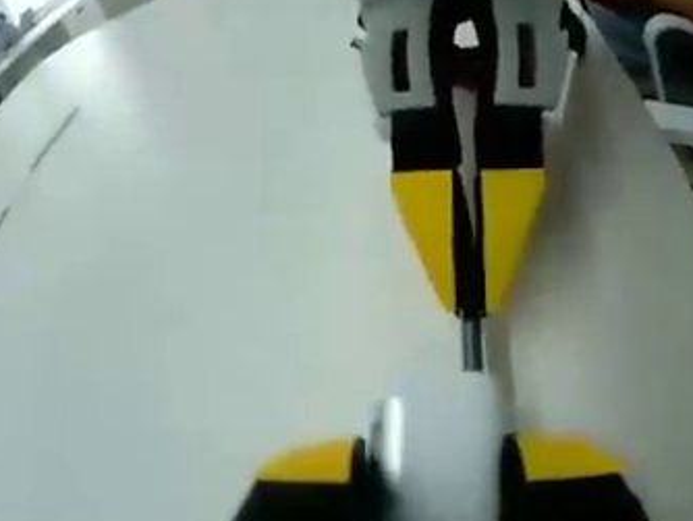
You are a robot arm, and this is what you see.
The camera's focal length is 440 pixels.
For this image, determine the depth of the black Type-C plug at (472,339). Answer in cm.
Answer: 14.2
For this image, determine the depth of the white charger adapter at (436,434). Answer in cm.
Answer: 10.5
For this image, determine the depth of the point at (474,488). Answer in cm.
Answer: 9.4
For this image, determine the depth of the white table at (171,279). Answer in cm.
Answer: 22.6
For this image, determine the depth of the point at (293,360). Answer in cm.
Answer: 17.6
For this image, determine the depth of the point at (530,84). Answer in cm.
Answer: 13.5
